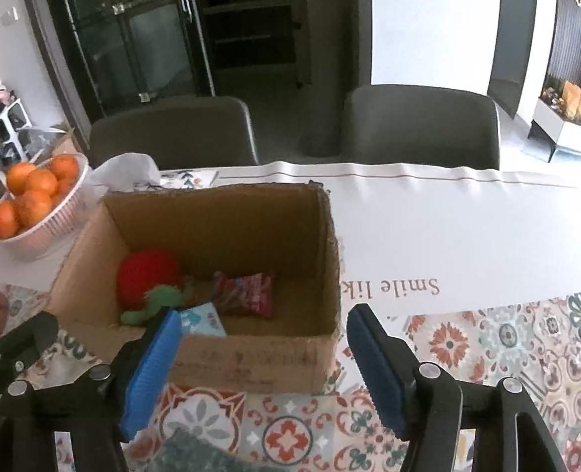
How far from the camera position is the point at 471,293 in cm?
35.2

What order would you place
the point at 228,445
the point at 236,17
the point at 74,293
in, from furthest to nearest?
the point at 236,17 > the point at 228,445 > the point at 74,293

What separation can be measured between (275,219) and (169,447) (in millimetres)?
245

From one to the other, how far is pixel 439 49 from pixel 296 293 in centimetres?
126.5

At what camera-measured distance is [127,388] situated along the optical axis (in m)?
0.064

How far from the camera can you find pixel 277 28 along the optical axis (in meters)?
2.464

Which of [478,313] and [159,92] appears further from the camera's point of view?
[159,92]

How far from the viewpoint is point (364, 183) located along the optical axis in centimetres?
50.1

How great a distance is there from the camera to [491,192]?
47.7 centimetres

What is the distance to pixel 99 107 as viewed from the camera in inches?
53.51

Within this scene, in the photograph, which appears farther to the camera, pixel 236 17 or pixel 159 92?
pixel 236 17

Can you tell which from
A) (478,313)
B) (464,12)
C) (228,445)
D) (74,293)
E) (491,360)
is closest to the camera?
(74,293)

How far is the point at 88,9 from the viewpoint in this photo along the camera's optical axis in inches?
37.08

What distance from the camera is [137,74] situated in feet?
4.115

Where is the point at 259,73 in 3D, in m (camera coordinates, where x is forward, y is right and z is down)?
(2.770, -0.280, -1.632)

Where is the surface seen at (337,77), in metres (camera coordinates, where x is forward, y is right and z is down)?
(1.390, 0.248, -0.790)

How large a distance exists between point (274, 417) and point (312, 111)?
1.536 m

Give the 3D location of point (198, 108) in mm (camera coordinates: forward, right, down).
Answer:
(514, -166, -235)

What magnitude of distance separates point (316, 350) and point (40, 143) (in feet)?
5.895

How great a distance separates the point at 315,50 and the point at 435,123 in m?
1.016

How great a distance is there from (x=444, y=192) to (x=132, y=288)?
19.29 inches

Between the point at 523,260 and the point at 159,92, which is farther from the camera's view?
the point at 159,92

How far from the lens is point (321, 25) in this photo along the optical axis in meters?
1.191
